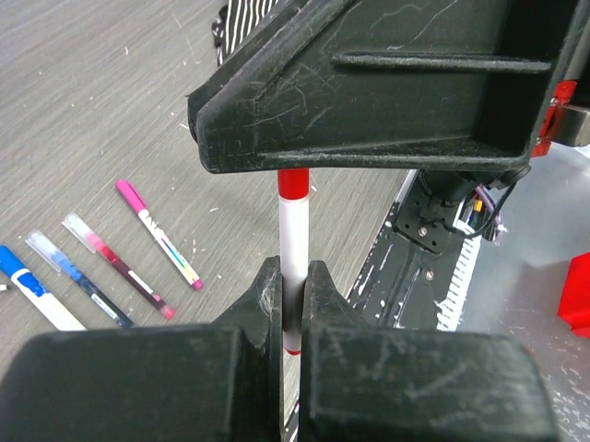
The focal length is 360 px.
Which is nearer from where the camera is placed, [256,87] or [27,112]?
[256,87]

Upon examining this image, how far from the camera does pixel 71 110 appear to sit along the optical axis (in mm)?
402

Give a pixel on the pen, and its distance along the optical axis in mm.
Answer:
(294, 226), 109 mm

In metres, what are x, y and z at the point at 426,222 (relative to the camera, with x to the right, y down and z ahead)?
(0.166, 0.000, 0.458)

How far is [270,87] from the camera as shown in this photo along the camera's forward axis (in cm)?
7.7

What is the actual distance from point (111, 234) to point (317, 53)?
13.48 inches

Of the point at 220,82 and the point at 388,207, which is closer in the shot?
the point at 220,82

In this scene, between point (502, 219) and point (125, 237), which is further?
point (502, 219)

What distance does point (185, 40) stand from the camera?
1.610 feet

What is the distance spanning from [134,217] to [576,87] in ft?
1.208

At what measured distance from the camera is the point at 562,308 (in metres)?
0.456

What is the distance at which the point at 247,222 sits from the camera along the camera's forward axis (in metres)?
0.402

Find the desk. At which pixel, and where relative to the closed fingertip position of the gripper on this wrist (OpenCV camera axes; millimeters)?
(111, 92), offset (-217, -172, 276)

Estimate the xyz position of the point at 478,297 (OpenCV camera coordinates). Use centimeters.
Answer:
(22.4, 9.2, 43.9)

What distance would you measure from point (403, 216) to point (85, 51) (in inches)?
17.49

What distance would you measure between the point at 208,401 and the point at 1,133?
0.464 metres

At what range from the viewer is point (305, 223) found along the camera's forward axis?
0.362ft

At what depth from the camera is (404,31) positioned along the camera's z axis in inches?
3.10

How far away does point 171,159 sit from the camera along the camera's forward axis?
1.344 ft
